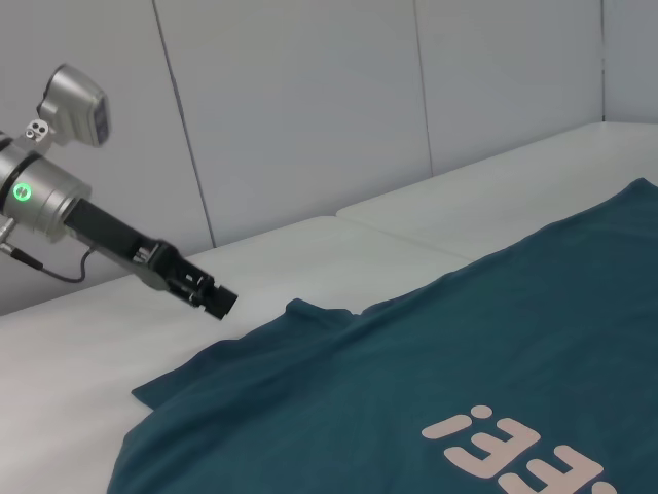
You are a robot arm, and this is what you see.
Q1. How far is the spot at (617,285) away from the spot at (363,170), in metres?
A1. 0.51 metres.

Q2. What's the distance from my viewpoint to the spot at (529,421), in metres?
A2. 0.40 metres.

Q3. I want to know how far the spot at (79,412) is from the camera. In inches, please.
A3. 20 inches.

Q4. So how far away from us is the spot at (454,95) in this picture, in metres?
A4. 1.04 metres.

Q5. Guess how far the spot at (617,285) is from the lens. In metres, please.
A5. 0.55 metres.

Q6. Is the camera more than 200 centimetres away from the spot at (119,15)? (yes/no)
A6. No.

